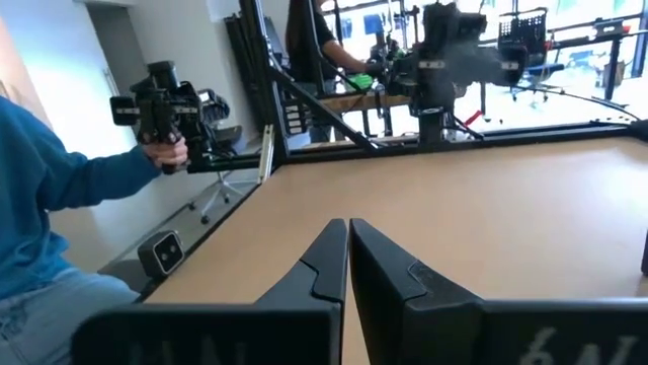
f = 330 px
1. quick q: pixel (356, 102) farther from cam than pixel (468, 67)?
yes
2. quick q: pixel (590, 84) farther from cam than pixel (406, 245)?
yes
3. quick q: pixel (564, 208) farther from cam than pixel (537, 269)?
yes
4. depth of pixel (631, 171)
Maybe 49.4cm.
